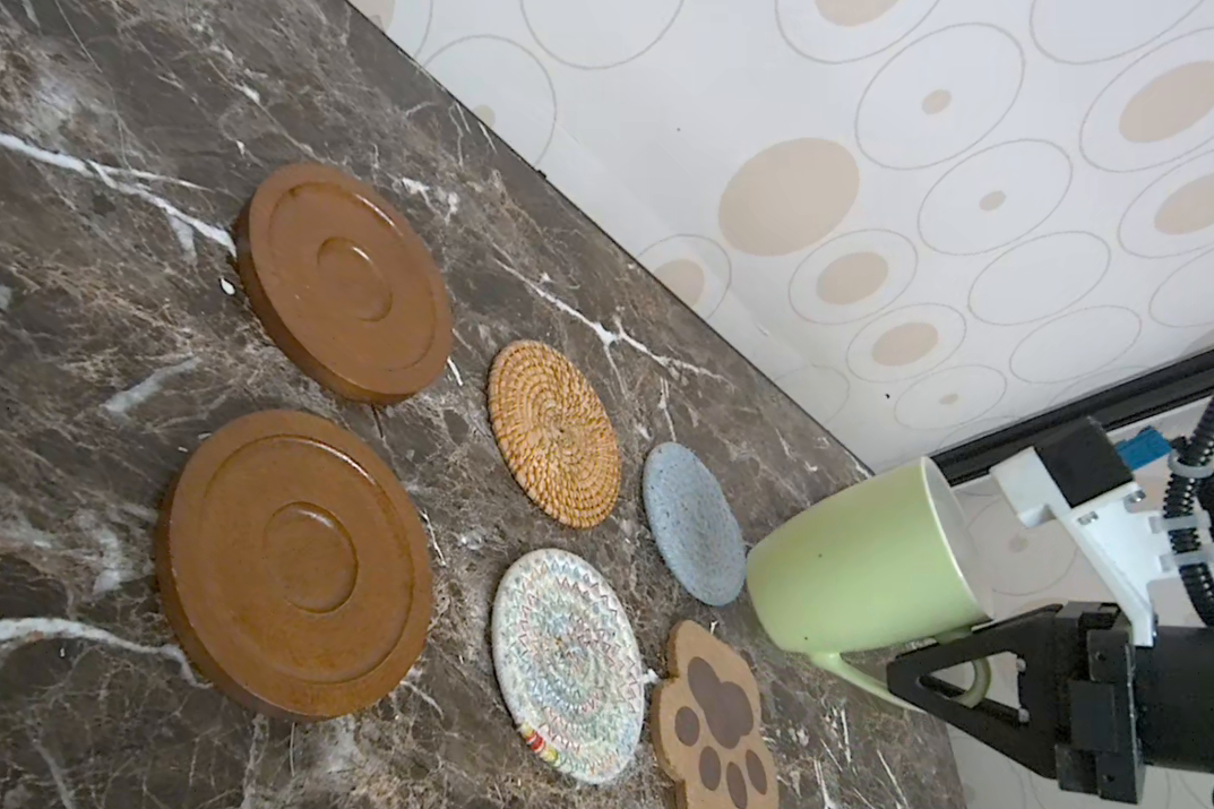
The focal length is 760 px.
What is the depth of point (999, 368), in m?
0.754
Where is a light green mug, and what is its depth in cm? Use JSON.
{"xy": [854, 575], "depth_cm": 38.8}
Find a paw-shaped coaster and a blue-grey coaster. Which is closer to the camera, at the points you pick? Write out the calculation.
Paw-shaped coaster: pixel (711, 745), depth ~ 43.0 cm
Blue-grey coaster: pixel (688, 509), depth ~ 50.3 cm
Comparison: 43.0 < 50.3
Closer: paw-shaped coaster
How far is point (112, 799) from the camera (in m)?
0.218
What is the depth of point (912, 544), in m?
0.369
